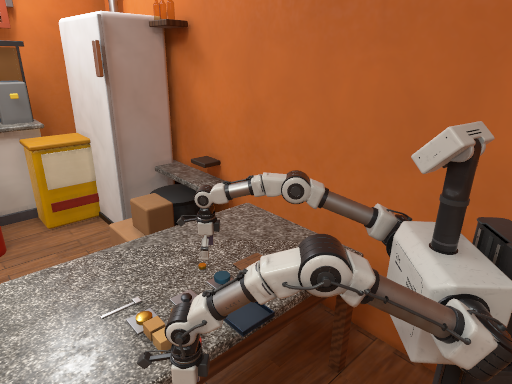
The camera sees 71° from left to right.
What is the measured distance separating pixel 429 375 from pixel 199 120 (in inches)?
100.69

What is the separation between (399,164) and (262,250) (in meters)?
0.870

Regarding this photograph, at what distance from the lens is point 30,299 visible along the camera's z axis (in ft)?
4.669

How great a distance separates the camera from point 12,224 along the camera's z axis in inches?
146.32

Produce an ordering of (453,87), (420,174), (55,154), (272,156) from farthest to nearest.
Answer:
1. (55,154)
2. (272,156)
3. (420,174)
4. (453,87)

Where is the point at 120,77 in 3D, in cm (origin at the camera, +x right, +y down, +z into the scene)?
(-116.2, -98.2, 306.0)

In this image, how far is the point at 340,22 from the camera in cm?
198.5

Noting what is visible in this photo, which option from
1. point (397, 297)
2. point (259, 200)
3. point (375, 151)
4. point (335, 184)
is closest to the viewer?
point (397, 297)

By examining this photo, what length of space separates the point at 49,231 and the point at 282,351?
270.4 centimetres

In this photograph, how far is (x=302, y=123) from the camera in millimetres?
2351

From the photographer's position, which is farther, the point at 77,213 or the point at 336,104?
the point at 77,213

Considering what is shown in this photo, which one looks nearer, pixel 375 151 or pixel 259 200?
pixel 375 151

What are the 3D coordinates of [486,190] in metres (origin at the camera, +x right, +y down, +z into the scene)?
(1.059, -0.007, 1.639)

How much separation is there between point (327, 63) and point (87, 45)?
7.198 feet

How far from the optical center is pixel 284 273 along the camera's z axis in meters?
0.646

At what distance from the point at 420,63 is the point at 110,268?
175.8 cm

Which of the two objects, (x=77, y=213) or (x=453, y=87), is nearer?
(x=453, y=87)

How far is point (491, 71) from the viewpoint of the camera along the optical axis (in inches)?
59.88

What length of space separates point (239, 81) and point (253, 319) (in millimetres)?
1911

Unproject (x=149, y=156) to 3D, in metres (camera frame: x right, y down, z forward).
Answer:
(-1.028, -0.343, 3.446)

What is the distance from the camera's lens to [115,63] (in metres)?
3.001

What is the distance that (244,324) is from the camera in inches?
51.40

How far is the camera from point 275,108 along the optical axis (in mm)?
2500
